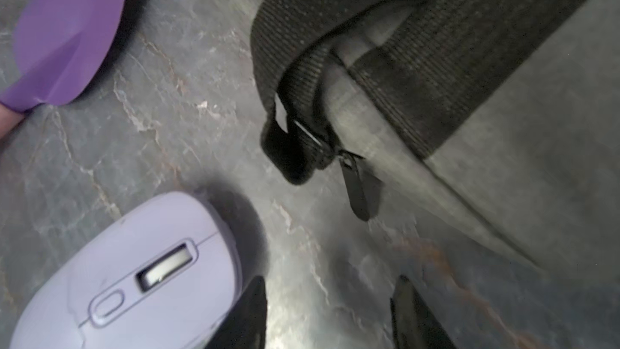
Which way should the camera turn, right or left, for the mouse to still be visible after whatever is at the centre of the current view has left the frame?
left
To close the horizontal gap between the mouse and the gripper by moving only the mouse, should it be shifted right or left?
right
